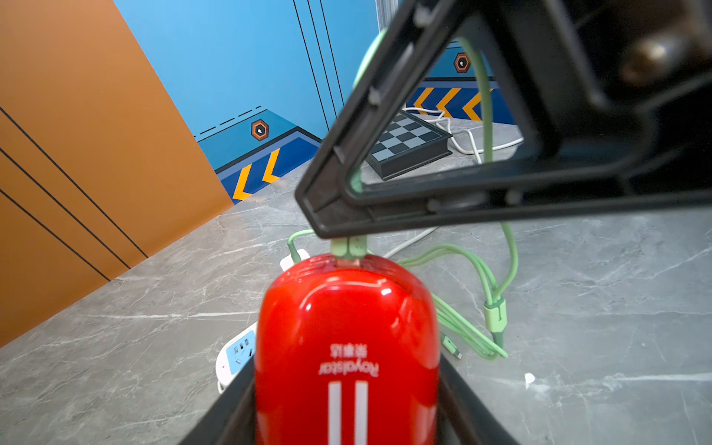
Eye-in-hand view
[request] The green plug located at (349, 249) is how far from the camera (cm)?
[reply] It's about 7.4 centimeters away.
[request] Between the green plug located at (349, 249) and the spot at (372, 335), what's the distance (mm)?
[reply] About 23 millimeters apart.
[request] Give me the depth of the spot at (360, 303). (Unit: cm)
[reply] Approximately 6.5 centimeters.
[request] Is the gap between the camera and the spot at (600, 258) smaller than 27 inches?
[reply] yes
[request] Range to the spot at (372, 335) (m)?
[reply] Roughly 0.064 meters from the viewpoint.
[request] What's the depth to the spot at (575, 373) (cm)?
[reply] It's 21.7 centimeters away.
